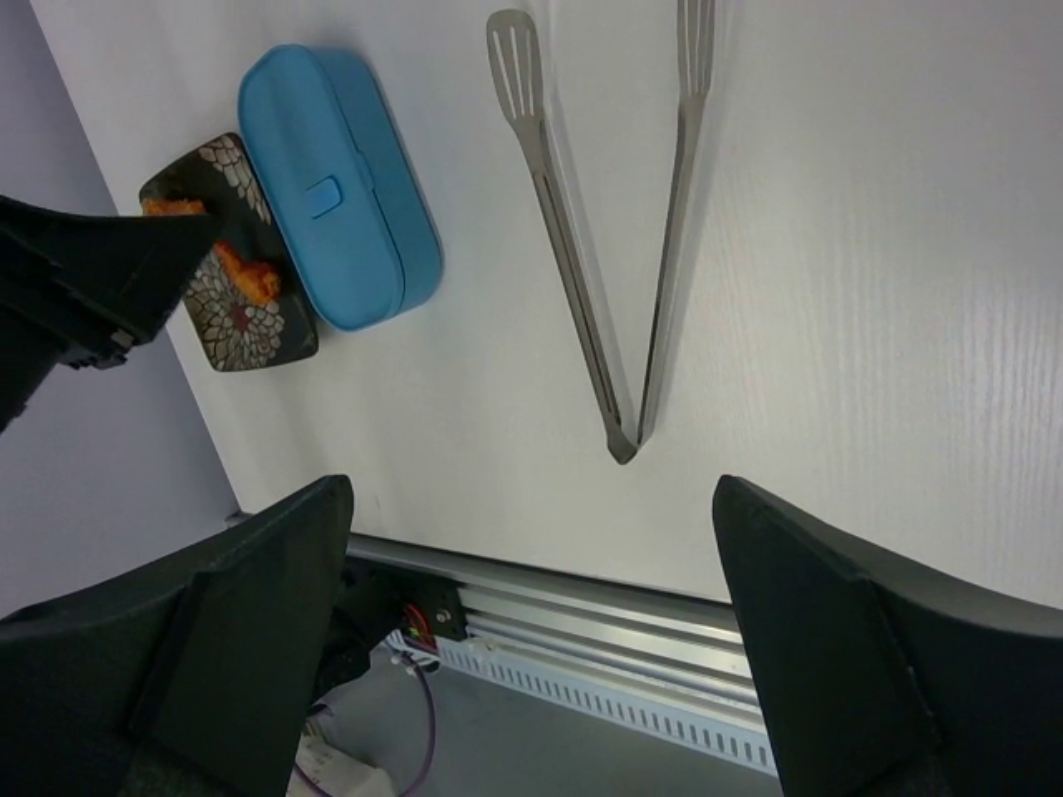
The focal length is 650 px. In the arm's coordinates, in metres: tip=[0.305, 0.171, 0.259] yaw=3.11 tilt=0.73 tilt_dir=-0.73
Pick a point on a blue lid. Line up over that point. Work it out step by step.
Blue lid: pixel (311, 170)
Spot straight below the gripper: (808, 276)
Offset right in the image: about -0.318 m
Offset up in the image: about 0.045 m
Image right, in the arm's axes = (cos(yaw), sin(yaw)) = (cos(3.11), sin(3.11)) = (-1.000, 0.032)
Image up, in the arm's axes = (-sin(yaw), cos(yaw)) = (-0.032, -1.000)
Move = offset right * image right + offset up * image up = -0.318 * (-1.000, 0.032) + 0.045 * (-0.032, -1.000) = (0.317, -0.055) m
Goal = tip + move = (0.305, 0.171) + (0.317, -0.055) = (0.622, 0.116) m
Distance to move = sqrt(0.317^2 + (-0.055)^2) = 0.322 m
Lined up before the move (within 0.02 m)? 0.322 >= 0.02, so no
